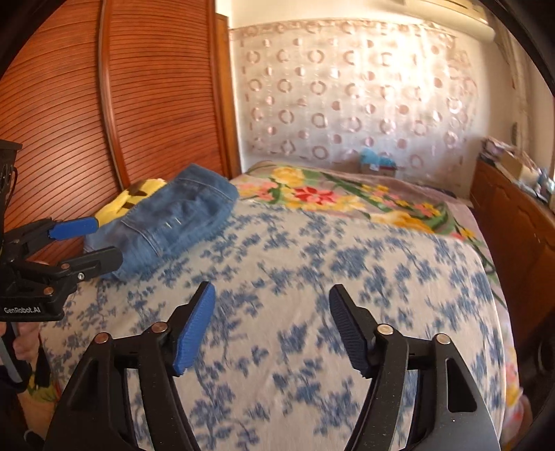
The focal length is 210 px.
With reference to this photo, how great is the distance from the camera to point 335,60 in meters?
1.363

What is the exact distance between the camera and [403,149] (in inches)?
60.46

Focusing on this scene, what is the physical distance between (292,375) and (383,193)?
3.676ft

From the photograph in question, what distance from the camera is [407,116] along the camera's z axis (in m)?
1.369

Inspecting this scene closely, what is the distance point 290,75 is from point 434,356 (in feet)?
7.030

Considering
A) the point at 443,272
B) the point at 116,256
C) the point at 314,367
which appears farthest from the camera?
the point at 443,272

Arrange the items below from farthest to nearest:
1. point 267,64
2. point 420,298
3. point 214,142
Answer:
point 267,64, point 214,142, point 420,298

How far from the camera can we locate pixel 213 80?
3.248 ft

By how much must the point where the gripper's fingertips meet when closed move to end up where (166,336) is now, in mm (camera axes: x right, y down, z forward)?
(-43, 6, -59)

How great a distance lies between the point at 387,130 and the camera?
1.539m

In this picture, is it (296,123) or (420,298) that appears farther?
(296,123)

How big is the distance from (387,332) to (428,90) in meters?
2.049

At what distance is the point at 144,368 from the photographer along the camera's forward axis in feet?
0.166

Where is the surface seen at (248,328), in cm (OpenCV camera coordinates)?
(-2.4, 10.3, 20.7)

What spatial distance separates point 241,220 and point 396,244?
0.885 feet

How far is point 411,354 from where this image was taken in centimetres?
6.1

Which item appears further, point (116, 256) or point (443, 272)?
point (443, 272)

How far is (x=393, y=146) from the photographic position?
1.580 metres

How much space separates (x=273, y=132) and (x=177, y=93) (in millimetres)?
1319

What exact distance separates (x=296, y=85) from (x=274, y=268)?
1.955 m

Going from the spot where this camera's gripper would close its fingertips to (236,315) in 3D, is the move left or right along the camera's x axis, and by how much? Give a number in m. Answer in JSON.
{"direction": "left", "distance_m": 0.040}

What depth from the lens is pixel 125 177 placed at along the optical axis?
71.6 cm

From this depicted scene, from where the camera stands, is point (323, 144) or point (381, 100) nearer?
point (381, 100)

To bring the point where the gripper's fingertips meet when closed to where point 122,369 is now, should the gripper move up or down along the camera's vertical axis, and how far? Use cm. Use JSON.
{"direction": "down", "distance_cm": 2.0}

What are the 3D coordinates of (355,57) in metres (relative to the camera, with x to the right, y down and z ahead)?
(0.716, -1.476, 1.270)

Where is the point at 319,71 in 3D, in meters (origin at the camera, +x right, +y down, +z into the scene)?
(0.430, -1.407, 1.477)

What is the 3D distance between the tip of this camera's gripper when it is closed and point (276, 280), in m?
0.135
